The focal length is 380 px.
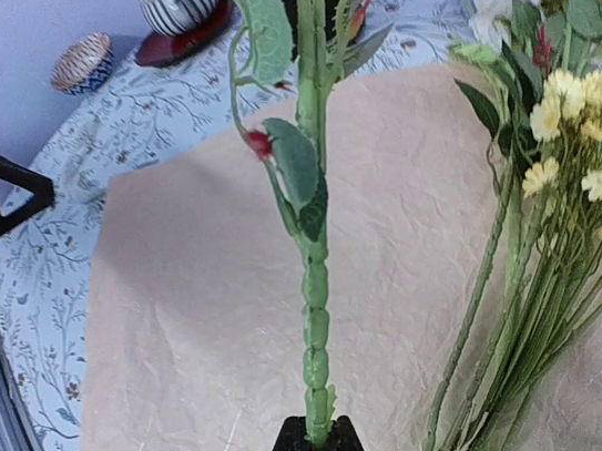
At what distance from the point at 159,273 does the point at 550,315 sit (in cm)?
25.0

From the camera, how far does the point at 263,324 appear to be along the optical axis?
0.717 ft

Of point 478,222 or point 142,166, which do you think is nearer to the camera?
point 478,222

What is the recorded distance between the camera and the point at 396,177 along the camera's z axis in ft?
0.765

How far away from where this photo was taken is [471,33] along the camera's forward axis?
283 mm

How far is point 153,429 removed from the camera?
8.06 inches

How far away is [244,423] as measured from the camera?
0.629ft

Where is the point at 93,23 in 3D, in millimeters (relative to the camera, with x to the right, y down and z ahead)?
(-348, -339, 506)

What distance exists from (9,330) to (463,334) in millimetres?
427

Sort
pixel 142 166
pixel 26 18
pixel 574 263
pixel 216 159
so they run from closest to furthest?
pixel 574 263 → pixel 216 159 → pixel 142 166 → pixel 26 18

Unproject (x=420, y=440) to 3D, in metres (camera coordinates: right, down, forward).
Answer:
(0.058, 0.105, 0.157)

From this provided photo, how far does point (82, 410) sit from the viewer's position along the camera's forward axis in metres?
0.231

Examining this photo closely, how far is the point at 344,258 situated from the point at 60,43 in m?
0.585

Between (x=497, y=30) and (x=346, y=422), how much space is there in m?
0.263

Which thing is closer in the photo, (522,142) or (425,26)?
(522,142)

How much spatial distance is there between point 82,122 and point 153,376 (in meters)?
0.402

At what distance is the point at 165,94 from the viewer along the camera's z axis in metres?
0.399

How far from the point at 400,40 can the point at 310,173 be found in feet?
0.946

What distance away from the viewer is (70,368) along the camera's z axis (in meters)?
0.258

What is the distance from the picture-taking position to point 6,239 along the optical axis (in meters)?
0.403

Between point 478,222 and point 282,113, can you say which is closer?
point 478,222

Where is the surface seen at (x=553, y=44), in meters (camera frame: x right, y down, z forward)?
(0.150, -0.110, 0.173)

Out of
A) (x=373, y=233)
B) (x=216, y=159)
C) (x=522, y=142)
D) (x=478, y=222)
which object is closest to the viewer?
(x=522, y=142)
